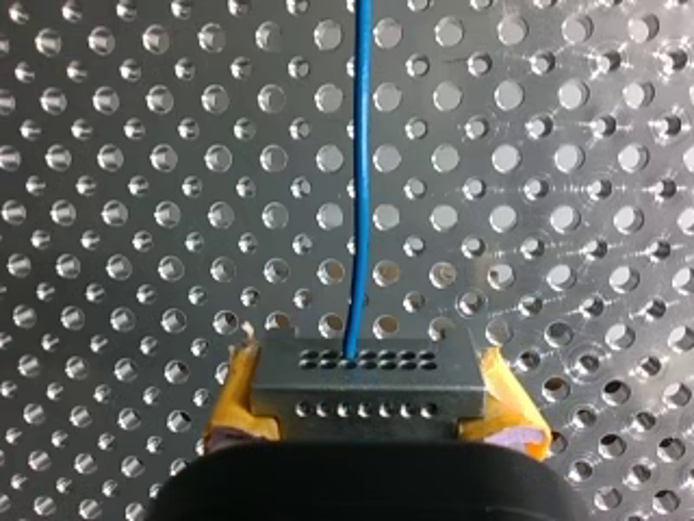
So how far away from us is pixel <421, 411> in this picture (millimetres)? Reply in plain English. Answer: Pixel <421, 411> lies at roughly 118 millimetres from the camera.
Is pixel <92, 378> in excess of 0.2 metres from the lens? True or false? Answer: True.
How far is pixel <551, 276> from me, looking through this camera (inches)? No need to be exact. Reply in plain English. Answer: From the lens, pixel <551, 276> is about 9 inches away.
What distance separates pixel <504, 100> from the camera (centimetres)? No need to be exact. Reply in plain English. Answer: Seen from the camera, pixel <504, 100> lies at a depth of 22 centimetres.
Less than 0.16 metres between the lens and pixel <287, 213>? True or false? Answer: False.
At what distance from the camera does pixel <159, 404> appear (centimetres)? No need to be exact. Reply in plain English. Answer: The camera is separated from pixel <159, 404> by 25 centimetres.
